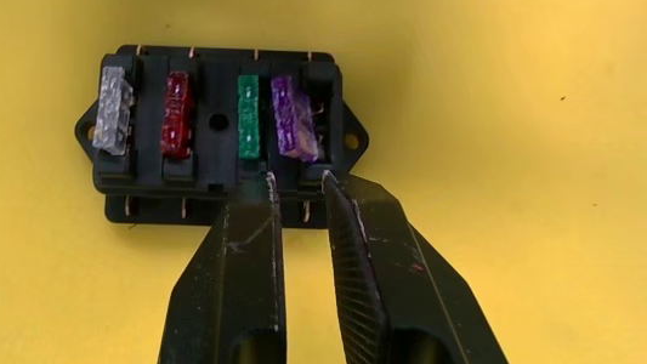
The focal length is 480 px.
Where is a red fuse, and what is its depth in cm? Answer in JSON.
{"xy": [179, 98], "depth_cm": 12.3}
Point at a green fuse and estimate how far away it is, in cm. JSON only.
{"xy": [249, 132], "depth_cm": 12.4}
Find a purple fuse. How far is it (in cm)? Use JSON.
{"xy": [298, 143], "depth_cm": 11.7}
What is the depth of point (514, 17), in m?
0.150
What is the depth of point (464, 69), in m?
0.146
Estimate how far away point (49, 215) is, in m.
0.133
